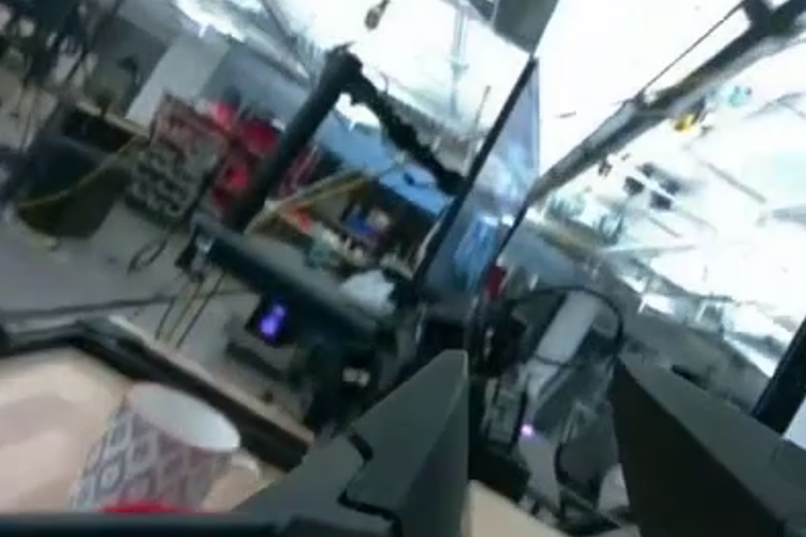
* **L/R of the white mug w.r.t. gripper:** Left
* **the white mug offset from the fingertips along pointing direction:** 25.2 centimeters
* **the white mug up/down offset (gripper frame):** Down 19.5 centimeters
